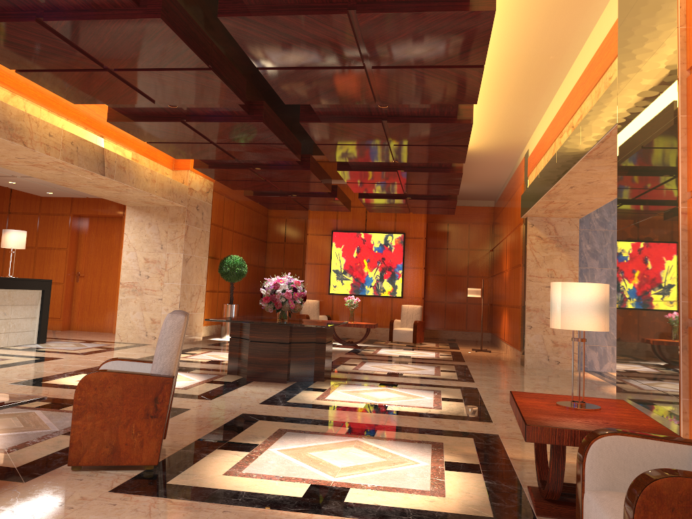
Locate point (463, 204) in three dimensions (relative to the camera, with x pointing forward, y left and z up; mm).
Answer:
(18132, -3550, 942)

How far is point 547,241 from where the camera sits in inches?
430

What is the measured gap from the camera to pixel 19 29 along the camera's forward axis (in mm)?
5196

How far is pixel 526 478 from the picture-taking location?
3.91m

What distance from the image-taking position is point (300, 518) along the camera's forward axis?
9.88ft

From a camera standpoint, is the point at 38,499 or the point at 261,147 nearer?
the point at 38,499

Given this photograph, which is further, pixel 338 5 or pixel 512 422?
pixel 512 422

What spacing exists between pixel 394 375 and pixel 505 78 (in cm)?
448

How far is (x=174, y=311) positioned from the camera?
3947 millimetres

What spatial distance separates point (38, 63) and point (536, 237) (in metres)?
8.43

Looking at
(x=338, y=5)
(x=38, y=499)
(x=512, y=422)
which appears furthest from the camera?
(x=512, y=422)

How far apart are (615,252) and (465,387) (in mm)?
4777

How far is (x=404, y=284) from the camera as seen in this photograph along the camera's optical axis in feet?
52.2

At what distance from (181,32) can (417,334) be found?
10.9 meters

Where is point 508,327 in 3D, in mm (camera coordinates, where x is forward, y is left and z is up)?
(12986, -3524, -1992)

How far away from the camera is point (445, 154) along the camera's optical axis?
8885 millimetres

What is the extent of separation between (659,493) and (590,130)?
4.84 meters

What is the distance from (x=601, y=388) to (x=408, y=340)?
21.9 feet

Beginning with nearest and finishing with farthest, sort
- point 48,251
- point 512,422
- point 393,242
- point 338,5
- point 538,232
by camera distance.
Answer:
point 338,5, point 512,422, point 538,232, point 48,251, point 393,242

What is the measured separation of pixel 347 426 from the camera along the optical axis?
5.18 metres

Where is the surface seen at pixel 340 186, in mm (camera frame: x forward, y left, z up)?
(16490, 158, 1360)

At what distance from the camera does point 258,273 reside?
1810 cm

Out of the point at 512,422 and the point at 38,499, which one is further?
the point at 512,422
